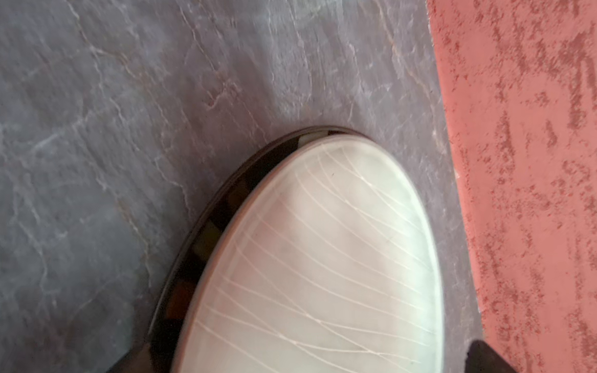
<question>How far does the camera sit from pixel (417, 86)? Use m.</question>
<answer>Around 0.321 meters.</answer>
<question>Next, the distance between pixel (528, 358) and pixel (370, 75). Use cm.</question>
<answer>Looks like 37.3 centimeters.</answer>
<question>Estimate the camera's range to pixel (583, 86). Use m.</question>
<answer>Roughly 0.304 meters from the viewpoint.</answer>
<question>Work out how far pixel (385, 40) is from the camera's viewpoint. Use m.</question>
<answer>Roughly 0.282 meters from the viewpoint.</answer>
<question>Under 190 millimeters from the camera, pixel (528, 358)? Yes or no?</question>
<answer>No</answer>
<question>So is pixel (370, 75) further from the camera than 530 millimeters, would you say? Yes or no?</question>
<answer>No</answer>
